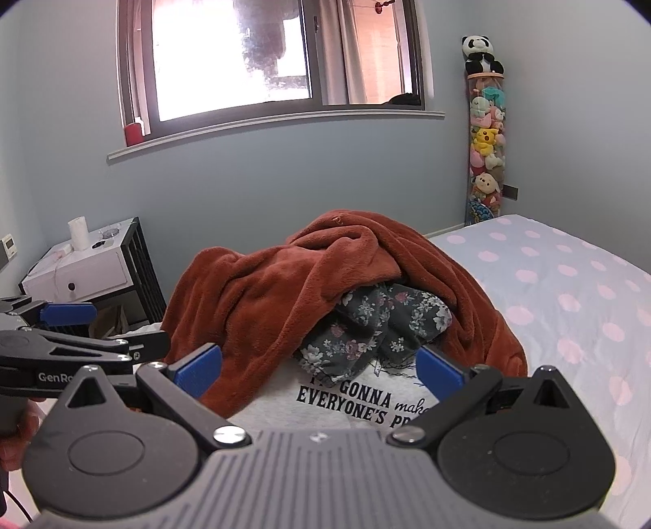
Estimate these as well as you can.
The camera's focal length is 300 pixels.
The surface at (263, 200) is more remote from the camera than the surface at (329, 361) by four feet.
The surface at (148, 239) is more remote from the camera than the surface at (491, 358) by three feet.
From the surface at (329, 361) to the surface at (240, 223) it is four feet.
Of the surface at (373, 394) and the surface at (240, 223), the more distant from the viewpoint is the surface at (240, 223).
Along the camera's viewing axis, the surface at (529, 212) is six feet out.
